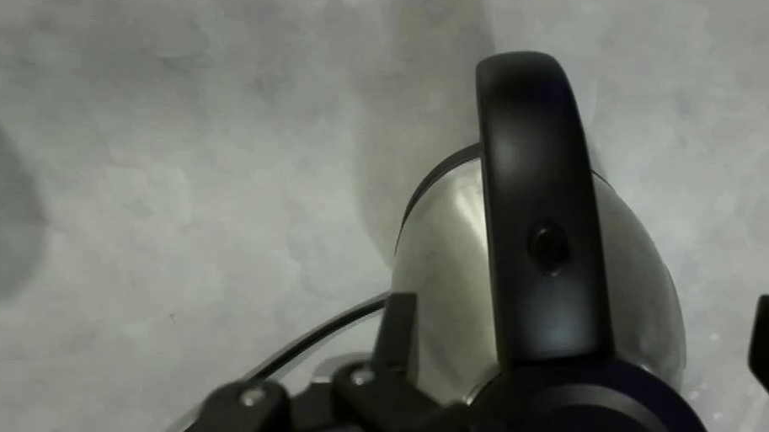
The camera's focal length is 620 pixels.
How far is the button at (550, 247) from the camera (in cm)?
19.3
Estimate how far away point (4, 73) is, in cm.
39.6
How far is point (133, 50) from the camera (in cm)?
39.3
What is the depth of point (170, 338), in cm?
46.0
